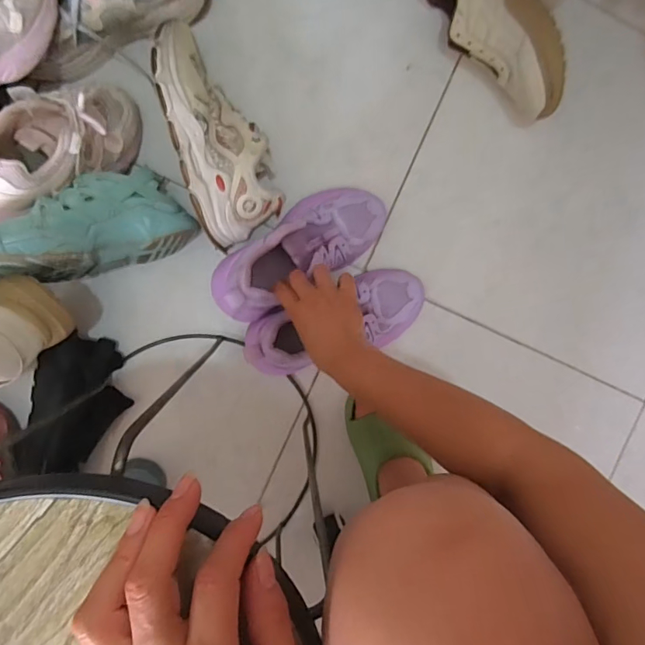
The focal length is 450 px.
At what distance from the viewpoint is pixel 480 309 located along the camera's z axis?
2.199 ft

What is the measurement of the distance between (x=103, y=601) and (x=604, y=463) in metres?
0.689

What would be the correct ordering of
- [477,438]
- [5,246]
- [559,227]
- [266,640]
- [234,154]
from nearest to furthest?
[266,640], [477,438], [5,246], [234,154], [559,227]

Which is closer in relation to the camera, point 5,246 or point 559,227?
point 5,246

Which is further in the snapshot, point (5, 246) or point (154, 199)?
point (154, 199)

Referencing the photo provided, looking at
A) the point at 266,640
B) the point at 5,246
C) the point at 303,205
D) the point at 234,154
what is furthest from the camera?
the point at 303,205

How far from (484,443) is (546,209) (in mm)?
446

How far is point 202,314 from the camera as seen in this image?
648mm

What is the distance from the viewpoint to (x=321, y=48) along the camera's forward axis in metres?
0.625

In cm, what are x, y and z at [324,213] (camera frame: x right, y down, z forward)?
(0.2, -14.0, 57.2)

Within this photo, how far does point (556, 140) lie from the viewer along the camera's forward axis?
0.635 m

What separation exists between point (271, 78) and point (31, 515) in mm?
592

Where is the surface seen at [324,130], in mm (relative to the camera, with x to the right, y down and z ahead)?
(3, -275, 639)

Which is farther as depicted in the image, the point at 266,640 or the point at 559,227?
the point at 559,227

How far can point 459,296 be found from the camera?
665 millimetres

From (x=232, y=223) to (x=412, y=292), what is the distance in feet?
0.820

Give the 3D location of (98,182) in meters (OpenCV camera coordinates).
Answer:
(-0.247, -0.155, 0.498)

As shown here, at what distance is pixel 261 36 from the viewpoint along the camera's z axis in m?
0.615

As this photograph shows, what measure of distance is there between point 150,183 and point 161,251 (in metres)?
0.084

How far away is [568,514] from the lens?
283 mm

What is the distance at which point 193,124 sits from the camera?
520 millimetres

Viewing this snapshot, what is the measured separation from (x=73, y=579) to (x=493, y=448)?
0.282 m

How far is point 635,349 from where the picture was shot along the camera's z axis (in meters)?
0.690
